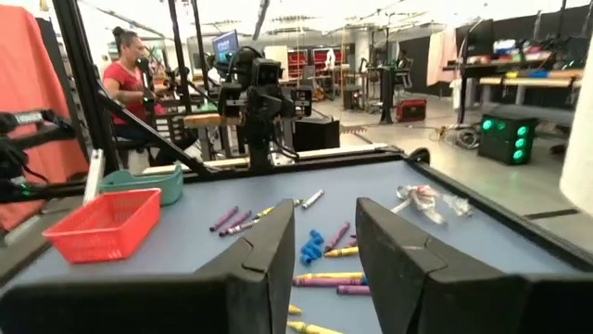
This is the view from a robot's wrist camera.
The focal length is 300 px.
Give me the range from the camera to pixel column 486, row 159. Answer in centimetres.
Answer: Pixel column 486, row 159 sits about 305.1 centimetres away.
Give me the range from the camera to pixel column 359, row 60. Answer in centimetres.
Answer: It's 465.8 centimetres away.
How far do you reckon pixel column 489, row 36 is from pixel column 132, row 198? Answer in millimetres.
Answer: Close to 4416 millimetres.
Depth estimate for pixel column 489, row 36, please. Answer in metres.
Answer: I'd say 3.649 metres.
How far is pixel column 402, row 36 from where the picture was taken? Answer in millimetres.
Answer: Depth: 4563 millimetres.
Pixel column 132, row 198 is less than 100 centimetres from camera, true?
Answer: yes
